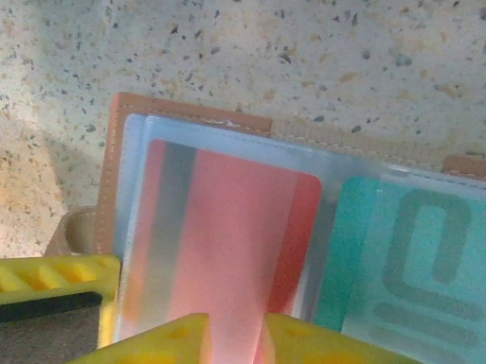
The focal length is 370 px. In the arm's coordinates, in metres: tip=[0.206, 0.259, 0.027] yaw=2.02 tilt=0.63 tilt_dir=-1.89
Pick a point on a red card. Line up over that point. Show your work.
Red card: at (229, 220)
Spot straight below the gripper: (250, 321)
Gap right in the picture ≈ -0.006 m
Gap up in the picture ≈ 0.027 m
Picture right, in the arm's axes = (cos(yaw), sin(yaw)) = (cos(2.02), sin(2.02)) = (-0.434, 0.901)
Picture up, in the arm's axes = (-sin(yaw), cos(yaw)) = (-0.901, -0.434)
Move = gap right × picture right + gap up × picture up = -0.006 × (-0.434, 0.901) + 0.027 × (-0.901, -0.434) = (-0.022, -0.017) m
Goal = tip + move = (0.206, 0.259) + (-0.022, -0.017) = (0.184, 0.242) m
Distance to move = √((-0.022)² + (-0.017)²) = 0.028 m
Lined up before moving (within 0.02 m)? 0.028 ≥ 0.02, so no
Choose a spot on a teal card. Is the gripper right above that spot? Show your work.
Teal card: at (427, 276)
Spot straight below the gripper: (250, 321)
Gap right in the picture ≈ 0.043 m
Gap up in the picture ≈ 0.017 m
Picture right, in the arm's axes = (cos(yaw), sin(yaw)) = (cos(2.02), sin(2.02)) = (-0.434, 0.901)
Picture up, in the arm's axes = (-sin(yaw), cos(yaw)) = (-0.901, -0.434)
Move = gap right × picture right + gap up × picture up = 0.043 × (-0.434, 0.901) + 0.017 × (-0.901, -0.434) = (-0.034, 0.031) m
Goal = tip + move = (0.206, 0.259) + (-0.034, 0.031) = (0.172, 0.290) m
Distance to move = √((-0.034)² + 0.031²) = 0.046 m
Lined up (within 0.02 m)? 0.046 ≥ 0.02, so no
